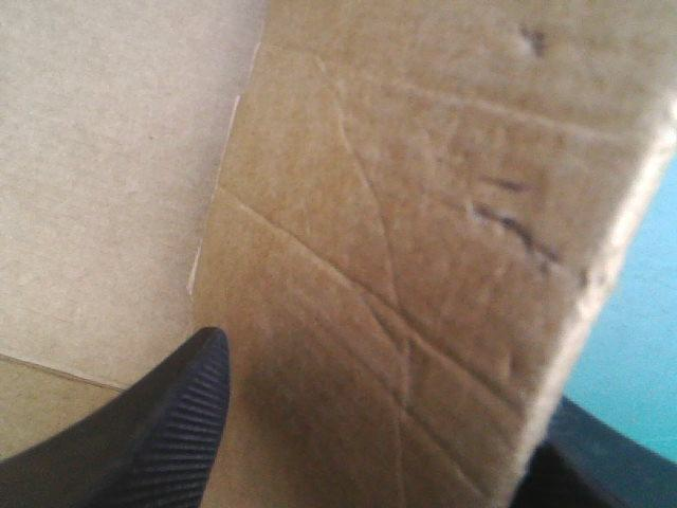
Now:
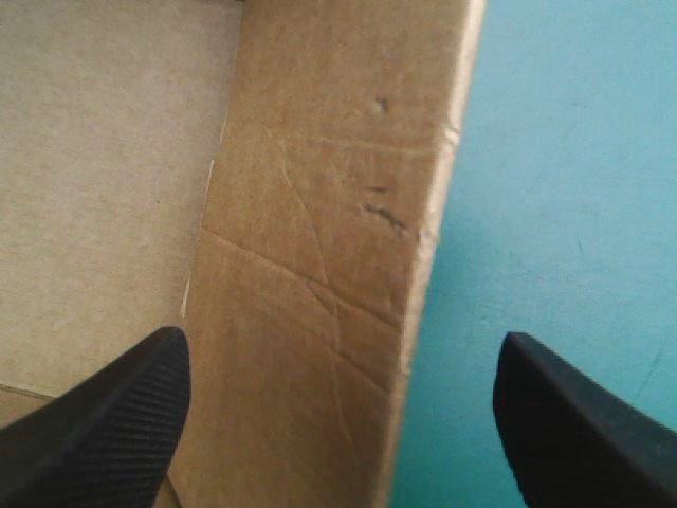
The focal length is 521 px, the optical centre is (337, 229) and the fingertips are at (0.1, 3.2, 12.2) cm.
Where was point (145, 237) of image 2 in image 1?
[133, 182]
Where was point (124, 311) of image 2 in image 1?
[105, 270]
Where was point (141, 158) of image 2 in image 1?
[129, 77]
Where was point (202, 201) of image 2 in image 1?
[215, 147]
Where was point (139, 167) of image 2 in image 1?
[126, 90]
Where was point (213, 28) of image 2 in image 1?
out of view
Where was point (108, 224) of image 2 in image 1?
[86, 161]
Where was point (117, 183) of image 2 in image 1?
[99, 109]
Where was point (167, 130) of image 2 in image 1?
[165, 42]
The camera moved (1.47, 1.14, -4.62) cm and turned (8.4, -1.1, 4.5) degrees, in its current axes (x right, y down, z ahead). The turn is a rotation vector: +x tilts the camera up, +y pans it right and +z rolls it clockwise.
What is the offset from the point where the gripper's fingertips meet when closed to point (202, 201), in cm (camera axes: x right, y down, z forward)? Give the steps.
In image 1: (215, 147)
Lens distortion: small
Without the rotation = (215, 147) rotated by (-8.4, 1.1, -4.5) degrees = (224, 233)
Disparity in y = 233 − 201 = 32 px
Pixels from centre = 233 − 229 = 4 px
Depth = (focal length × move down − pixels from centre × move ahead) / disparity = (521 × 1.14 − 4 × (-4.62)) / 32 = (593.94 − (-18.48)) / 32 = 612.42 / 32 = 19.1 cm
Right of the camera = (x − centre x) × depth / focal length = (202 − 337) × 19.1 / 521 = -4.9 cm
Down from the camera = (y − centre y) × depth / focal length = (201 − 229) × 19.1 / 521 = -1.0 cm
From the fingertips = (right, down, depth) − fingertips = (-4.9, -1.0, 19.1) − (0.1, 3.2, 12.2) = (-5.0, -4.2, 6.9) cm
Between the fingers? no
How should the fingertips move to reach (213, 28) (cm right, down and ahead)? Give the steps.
In image 1: out of view, so can't triangulate
Depth ≈ 19.3 cm
Right of the camera = (x − centre x) × depth / focal length = (213 − 337) × 19.3 / 521 = -4.6 cm
Down from the camera = (y − centre y) × depth / focal length = (28 − 229) × 19.3 / 521 = -7.4 cm
From the fingertips = (right, down, depth) − fingertips = (-4.6, -7.4, 19.3) − (0.1, 3.2, 12.2) = (-4.7, -10.6, 7.1) cm
Between the fingers? no
